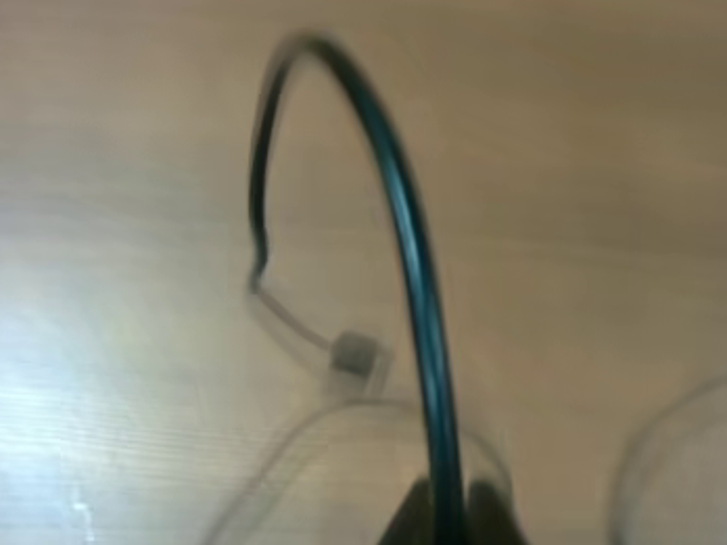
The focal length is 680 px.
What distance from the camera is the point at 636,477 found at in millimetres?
344

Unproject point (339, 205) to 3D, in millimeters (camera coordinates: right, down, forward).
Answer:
(-13, -39, 404)

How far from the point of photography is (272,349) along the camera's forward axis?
1.221ft

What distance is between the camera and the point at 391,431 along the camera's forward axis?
35.5 cm

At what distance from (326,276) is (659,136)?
235 mm

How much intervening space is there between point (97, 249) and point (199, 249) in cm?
5.4

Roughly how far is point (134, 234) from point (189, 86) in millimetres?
102

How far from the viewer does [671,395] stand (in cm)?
36.0

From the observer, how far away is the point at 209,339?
37.5 centimetres

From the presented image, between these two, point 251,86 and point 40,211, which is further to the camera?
point 251,86

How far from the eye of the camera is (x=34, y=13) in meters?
0.454

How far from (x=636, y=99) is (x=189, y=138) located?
0.287m

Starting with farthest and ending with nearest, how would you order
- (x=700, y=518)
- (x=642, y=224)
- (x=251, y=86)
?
1. (x=251, y=86)
2. (x=642, y=224)
3. (x=700, y=518)

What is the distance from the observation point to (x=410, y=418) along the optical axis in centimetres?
35.7

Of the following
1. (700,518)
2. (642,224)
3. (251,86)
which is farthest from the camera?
(251,86)

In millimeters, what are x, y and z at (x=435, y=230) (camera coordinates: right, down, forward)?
(43, -25, 398)

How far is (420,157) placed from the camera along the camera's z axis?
416 millimetres

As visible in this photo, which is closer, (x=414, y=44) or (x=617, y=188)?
(x=617, y=188)

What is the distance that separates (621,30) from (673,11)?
4.7cm

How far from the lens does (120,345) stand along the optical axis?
1.227 ft

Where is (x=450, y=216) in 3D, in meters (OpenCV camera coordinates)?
(0.052, -0.034, 0.401)

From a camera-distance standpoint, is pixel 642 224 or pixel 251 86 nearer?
pixel 642 224

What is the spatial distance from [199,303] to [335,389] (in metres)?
0.087
